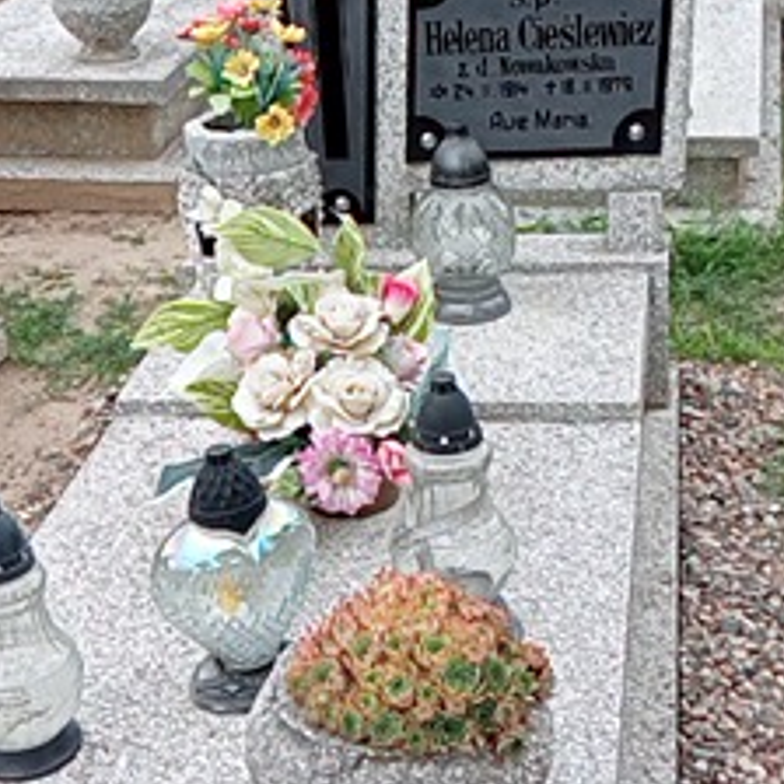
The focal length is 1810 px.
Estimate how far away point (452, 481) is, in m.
1.969
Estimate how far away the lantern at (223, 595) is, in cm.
194.3
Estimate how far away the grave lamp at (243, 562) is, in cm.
194.3
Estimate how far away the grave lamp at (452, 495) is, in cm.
204.2
